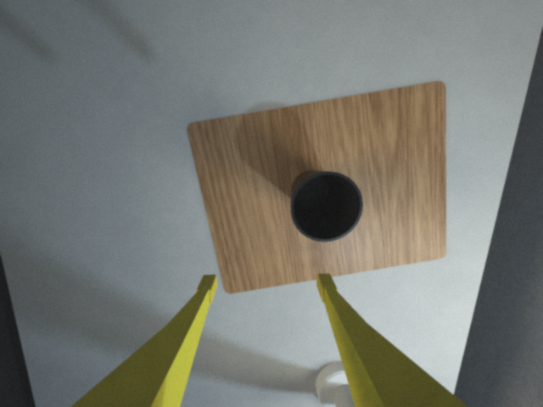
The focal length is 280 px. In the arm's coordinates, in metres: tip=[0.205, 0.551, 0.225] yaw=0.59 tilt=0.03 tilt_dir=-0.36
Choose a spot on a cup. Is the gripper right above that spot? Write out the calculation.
Cup: at (325, 205)
Spot straight below the gripper: (263, 202)
Gap right in the image ≈ 0.083 m
Gap up in the image ≈ 0.000 m
Image right, in the arm's axes = (cos(yaw), sin(yaw)) = (cos(0.59), sin(0.59)) = (0.831, 0.556)
Image up, in the arm's axes = (-sin(yaw), cos(yaw)) = (-0.556, 0.831)
Move = gap right × image right + gap up × image up = 0.083 × (0.831, 0.556) + 0.000 × (-0.556, 0.831) = (0.069, 0.046) m
Goal = tip + move = (0.205, 0.551) + (0.069, 0.046) = (0.274, 0.597) m
Length of the move = √(0.069² + 0.046²) = 0.083 m
Lined up (within 0.02 m)? 0.083 ≥ 0.02, so no
